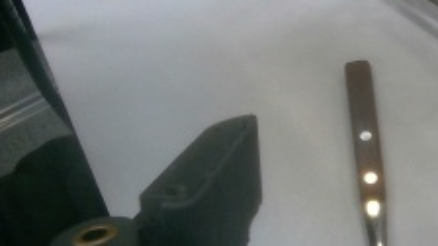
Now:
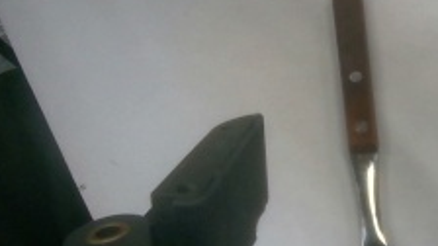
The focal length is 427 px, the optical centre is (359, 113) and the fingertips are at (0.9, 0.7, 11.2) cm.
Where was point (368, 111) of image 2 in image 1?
[378, 163]
